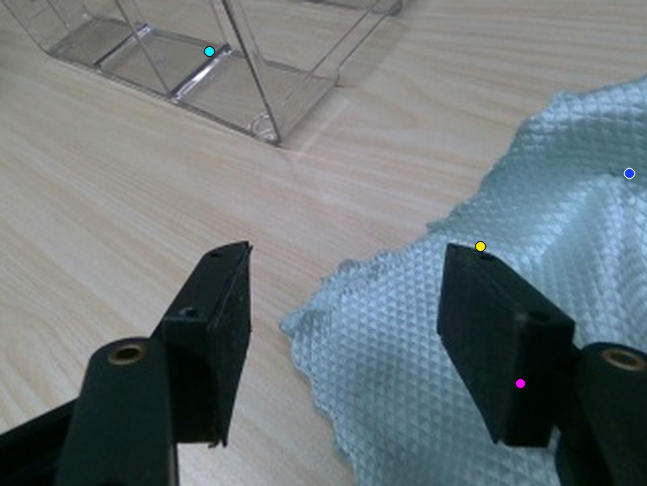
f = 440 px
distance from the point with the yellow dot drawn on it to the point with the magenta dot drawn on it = 3 inches
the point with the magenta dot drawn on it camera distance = 3 inches
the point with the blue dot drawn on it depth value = 5 inches
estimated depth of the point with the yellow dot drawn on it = 5 inches
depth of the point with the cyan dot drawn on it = 10 inches
